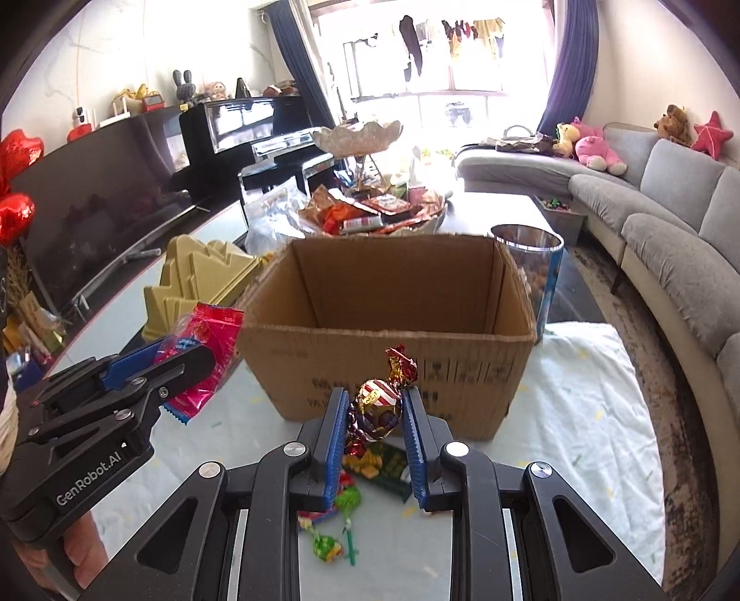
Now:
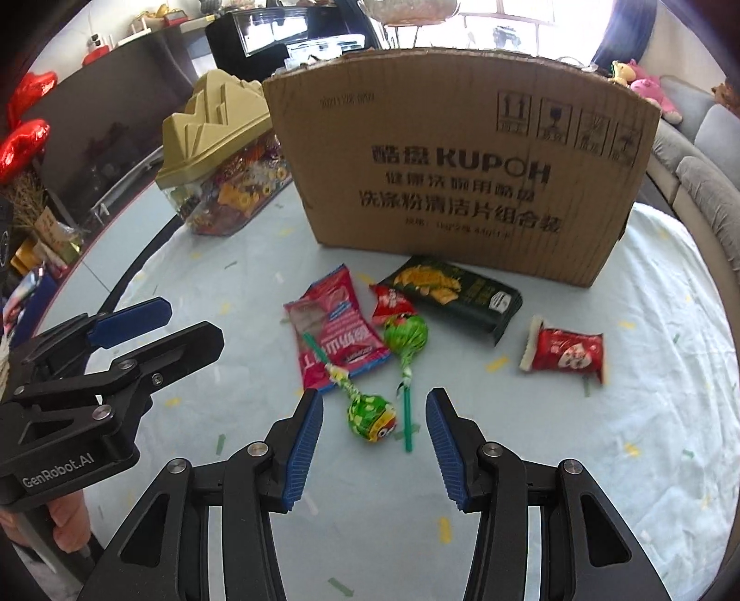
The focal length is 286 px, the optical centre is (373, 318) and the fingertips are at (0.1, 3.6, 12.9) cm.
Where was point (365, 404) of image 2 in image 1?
[322, 542]
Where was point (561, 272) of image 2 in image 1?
[464, 434]
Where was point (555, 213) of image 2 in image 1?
[448, 412]
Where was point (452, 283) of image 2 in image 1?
[376, 460]
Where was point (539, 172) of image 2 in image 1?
[430, 395]
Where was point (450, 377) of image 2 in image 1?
[377, 523]
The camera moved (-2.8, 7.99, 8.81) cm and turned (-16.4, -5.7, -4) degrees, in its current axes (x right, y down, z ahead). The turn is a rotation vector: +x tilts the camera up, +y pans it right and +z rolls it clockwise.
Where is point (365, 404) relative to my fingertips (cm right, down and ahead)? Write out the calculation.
In image 1: (322, 542)
Lens distortion: too large to triangulate
Estimated depth ≈ 13.4 cm
Right of the camera ≈ -0.4 cm
Down from the camera ≈ 4.2 cm
From the fingertips = (right, down, depth) - fingertips = (-0.4, 4.2, 13.4) - (0.1, 3.6, 12.9) = (-0.5, 0.6, 0.5) cm
Is that point where the fingertips would close? yes
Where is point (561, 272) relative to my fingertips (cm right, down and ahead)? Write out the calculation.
In image 1: (464, 434)
Lens distortion: too large to triangulate
Estimated depth ≈ 17.0 cm
Right of the camera ≈ 13.4 cm
Down from the camera ≈ -3.3 cm
From the fingertips = (right, down, depth) - fingertips = (13.4, -3.3, 17.0) - (0.1, 3.6, 12.9) = (13.3, -6.9, 4.1) cm
Is that point where the fingertips would close? no
